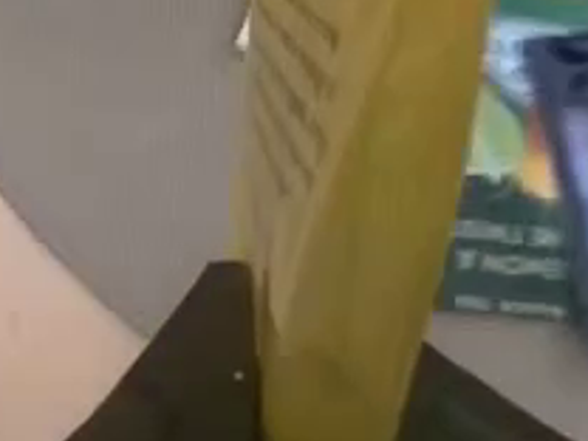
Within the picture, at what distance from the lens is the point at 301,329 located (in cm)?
6.9

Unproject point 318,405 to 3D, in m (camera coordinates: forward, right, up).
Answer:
(0.069, 0.001, -0.013)

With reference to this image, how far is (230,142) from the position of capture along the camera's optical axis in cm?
20.7

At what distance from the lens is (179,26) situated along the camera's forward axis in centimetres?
20.8

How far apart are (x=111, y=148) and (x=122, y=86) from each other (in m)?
0.015

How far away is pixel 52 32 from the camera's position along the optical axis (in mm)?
204

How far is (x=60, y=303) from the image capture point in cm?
19.7

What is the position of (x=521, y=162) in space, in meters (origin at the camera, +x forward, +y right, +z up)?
(0.208, 0.049, 0.013)

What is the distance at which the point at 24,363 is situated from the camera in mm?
195

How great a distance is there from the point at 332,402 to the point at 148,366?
1.7 centimetres

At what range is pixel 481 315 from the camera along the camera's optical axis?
0.209 m

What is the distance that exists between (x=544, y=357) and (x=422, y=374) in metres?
0.141

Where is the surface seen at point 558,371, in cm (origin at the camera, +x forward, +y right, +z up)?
(21.2, 5.6, -3.2)

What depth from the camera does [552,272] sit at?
0.208 meters

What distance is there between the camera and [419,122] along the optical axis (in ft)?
0.197
